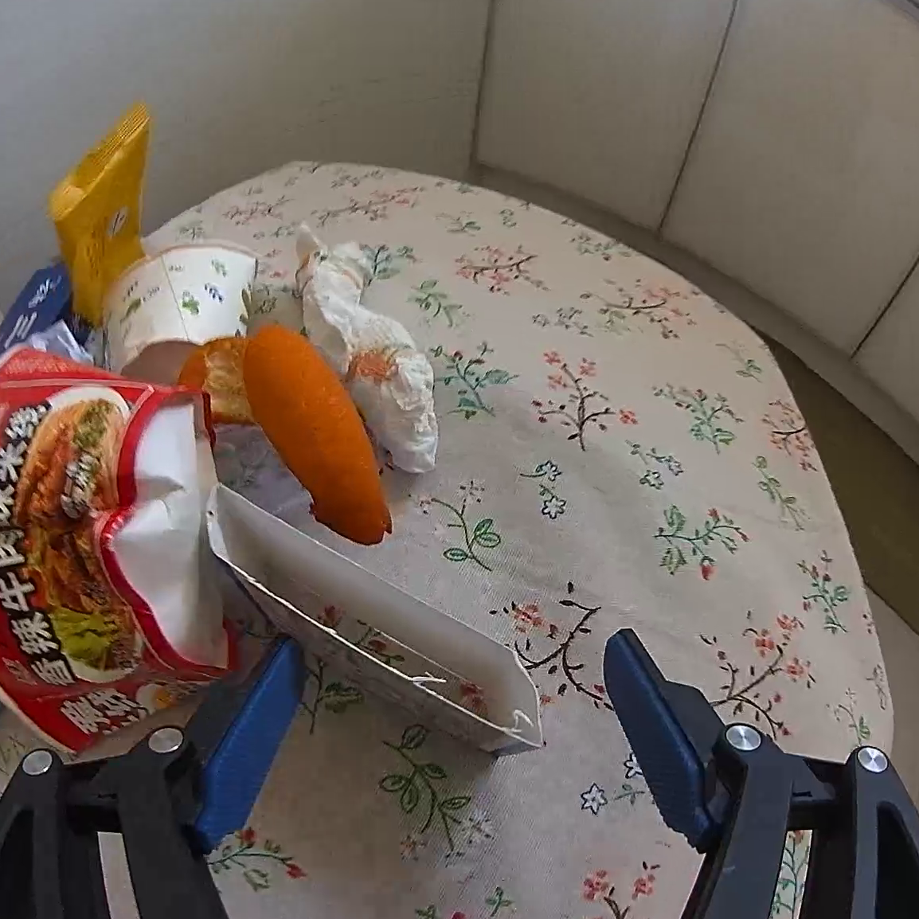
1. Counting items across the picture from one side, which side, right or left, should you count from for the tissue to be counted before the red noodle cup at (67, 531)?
Right.
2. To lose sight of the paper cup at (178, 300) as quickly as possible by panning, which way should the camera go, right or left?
Right.
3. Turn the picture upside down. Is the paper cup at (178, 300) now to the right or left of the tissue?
Right.
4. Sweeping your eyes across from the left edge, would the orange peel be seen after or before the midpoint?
Before.
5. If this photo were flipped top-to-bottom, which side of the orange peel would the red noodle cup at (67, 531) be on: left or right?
Left.
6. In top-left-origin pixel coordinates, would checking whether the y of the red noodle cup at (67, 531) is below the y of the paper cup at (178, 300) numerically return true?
No.
